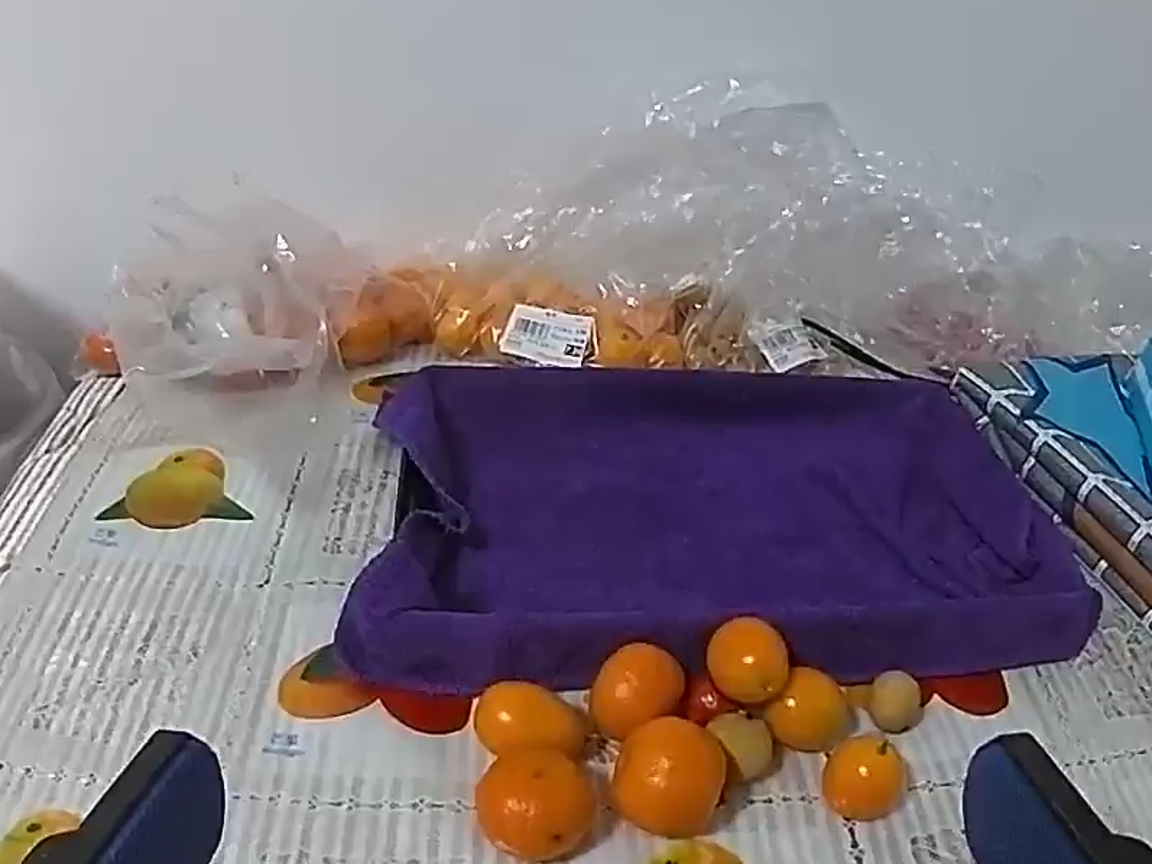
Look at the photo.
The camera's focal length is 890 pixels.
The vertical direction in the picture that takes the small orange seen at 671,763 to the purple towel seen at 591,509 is up.
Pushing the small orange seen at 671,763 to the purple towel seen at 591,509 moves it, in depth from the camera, farther
